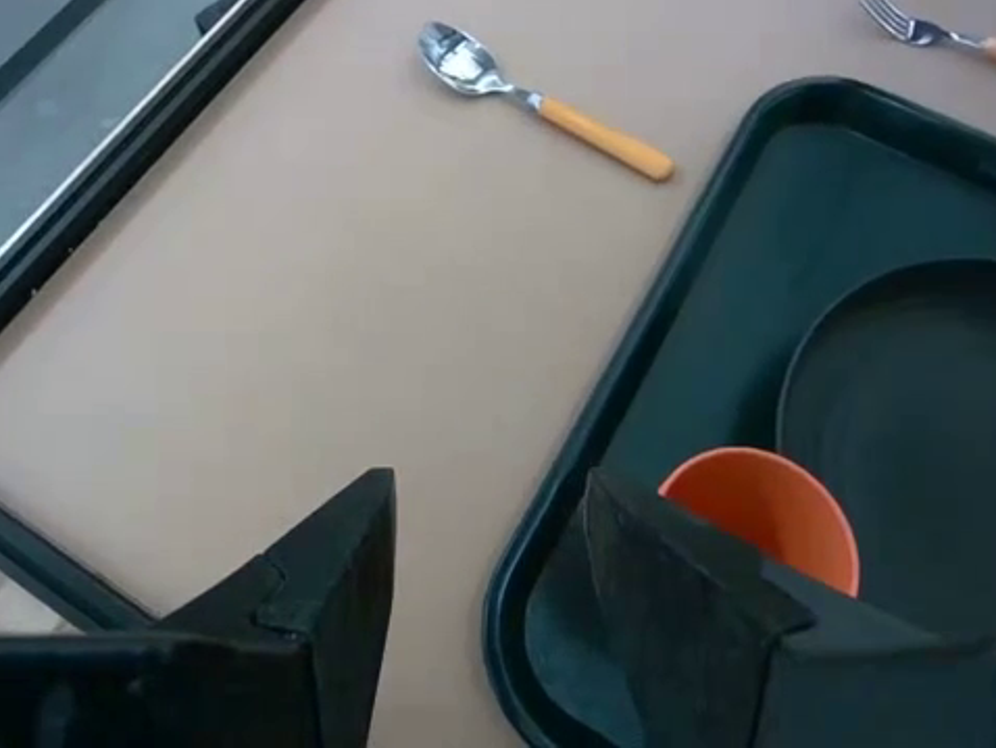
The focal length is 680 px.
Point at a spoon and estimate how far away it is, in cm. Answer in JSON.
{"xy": [459, 59], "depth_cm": 45.4}
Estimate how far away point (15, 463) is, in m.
0.38
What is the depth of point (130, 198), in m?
0.43
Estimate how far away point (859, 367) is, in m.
0.38
